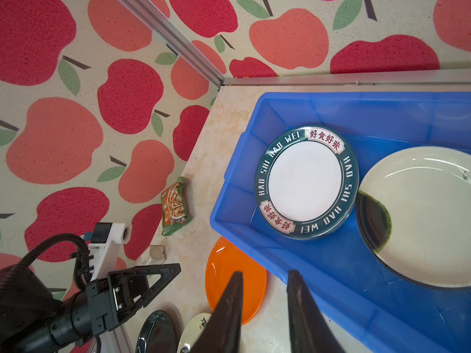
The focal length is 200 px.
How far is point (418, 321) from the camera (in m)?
0.23
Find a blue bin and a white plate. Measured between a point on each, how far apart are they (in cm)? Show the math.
Blue bin: pixel (401, 316), depth ~ 23.6 cm
White plate: pixel (448, 243), depth ~ 22.5 cm
Difference across the image ~ 9.8 cm
Depth difference = 23.6 - 22.5 = 1.1 cm
Total distance = sqrt(difference across the image**2 + depth difference**2) = sqrt(9.8**2 + 1.1**2) = 9.9 cm
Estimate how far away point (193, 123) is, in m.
0.68
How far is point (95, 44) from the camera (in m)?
0.46
